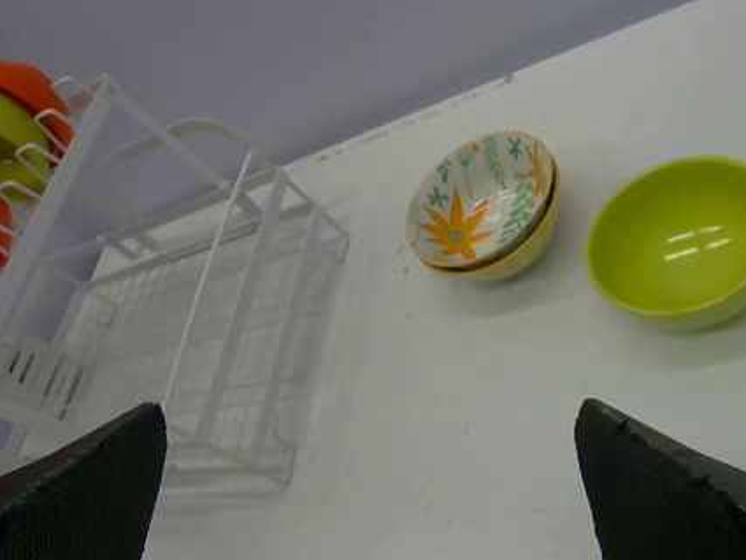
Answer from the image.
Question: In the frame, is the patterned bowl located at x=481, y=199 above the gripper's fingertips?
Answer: Yes.

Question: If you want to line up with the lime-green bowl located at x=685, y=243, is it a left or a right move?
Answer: right

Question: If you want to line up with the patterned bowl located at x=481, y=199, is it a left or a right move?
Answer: right

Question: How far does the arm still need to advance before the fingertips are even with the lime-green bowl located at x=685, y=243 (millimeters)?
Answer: 232 mm along the approach axis.

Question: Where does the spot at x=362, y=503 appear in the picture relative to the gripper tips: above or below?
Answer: The spot at x=362, y=503 appears below the gripper tips in the picture.

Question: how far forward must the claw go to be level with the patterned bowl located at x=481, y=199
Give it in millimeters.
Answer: 347 mm.

